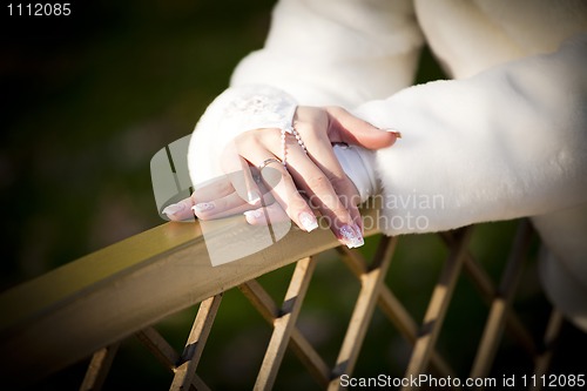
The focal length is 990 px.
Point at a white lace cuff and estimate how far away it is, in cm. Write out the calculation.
Position in the image: (235, 123)
Edge pixels: (188, 161), (281, 89)
Size in the image = √((281 - 188)² + (161 - 89)²) = 118 px
Real size ≈ 9.5 cm
Distance from the camera = focal length · real size / size in the image = 990 · 9.5 / 118 = 79.7 cm
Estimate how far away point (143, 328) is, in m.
0.678
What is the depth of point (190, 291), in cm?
69.3
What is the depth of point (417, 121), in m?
0.785
